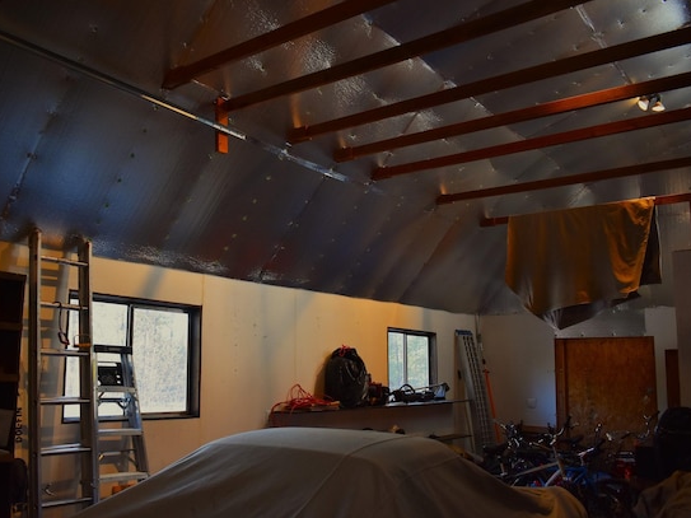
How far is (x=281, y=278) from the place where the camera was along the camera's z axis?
20.6 feet

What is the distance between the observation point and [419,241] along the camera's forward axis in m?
7.30

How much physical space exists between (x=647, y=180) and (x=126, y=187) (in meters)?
5.79

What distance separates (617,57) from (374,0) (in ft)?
4.74

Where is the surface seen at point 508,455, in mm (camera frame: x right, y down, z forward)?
(1417, 1707, 5871)

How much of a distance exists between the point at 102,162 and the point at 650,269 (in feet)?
14.2

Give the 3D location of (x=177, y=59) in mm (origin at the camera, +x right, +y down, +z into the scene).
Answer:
(-1023, -1216, 4041)

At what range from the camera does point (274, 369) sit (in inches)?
239

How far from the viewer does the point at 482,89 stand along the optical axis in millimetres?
3990

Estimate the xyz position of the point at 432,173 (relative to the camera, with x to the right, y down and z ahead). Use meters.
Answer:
(0.84, -0.83, 6.56)

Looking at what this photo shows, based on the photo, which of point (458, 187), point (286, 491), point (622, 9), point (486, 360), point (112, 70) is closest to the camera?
point (286, 491)

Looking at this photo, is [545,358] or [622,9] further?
[545,358]

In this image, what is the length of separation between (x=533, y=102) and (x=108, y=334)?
151 inches

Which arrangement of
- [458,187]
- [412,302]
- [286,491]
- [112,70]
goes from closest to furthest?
[286,491], [112,70], [458,187], [412,302]

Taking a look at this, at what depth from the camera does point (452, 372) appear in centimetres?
892

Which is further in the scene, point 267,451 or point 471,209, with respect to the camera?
point 471,209

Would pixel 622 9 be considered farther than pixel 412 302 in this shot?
No

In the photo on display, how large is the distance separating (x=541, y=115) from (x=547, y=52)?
0.72m

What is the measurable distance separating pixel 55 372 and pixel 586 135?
13.2 feet

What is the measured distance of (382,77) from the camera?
5038 mm

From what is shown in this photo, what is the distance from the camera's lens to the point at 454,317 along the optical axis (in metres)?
9.13

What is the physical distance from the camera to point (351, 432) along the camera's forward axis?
2.56 metres

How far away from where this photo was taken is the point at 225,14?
12.8 ft
